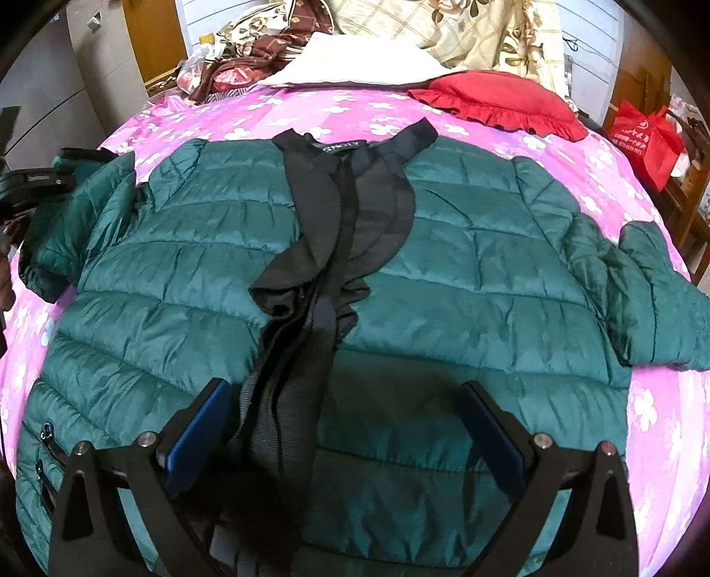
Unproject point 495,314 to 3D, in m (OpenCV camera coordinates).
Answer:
(0.084, 0.006, 0.133)

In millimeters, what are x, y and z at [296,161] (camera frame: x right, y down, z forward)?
(-41, -126, 215)

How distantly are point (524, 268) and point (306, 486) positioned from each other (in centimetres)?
17.3

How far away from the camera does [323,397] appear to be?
11.3 centimetres

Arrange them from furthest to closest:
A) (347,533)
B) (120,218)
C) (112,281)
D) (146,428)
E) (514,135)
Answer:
1. (514,135)
2. (120,218)
3. (112,281)
4. (146,428)
5. (347,533)

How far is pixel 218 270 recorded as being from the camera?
15.6 centimetres

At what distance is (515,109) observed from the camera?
1.010 ft

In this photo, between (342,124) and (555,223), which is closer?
(555,223)

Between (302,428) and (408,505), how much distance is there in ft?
0.182

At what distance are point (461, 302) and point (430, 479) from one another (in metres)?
0.093

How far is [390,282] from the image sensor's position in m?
0.148

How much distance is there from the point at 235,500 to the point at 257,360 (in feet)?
0.224

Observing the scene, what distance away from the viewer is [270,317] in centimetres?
14.0

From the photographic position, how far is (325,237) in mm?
158

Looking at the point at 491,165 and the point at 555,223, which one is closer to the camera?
the point at 555,223

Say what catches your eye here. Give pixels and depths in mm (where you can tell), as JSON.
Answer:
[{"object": "red bag", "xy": [648, 138]}, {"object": "red cushion", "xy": [497, 102], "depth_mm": 309}, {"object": "pink flowered bedspread", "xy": [524, 147], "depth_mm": 287}, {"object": "dark green quilted jacket", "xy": [466, 284], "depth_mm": 146}]

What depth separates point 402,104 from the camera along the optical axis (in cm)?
36.5

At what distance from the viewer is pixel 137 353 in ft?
0.413
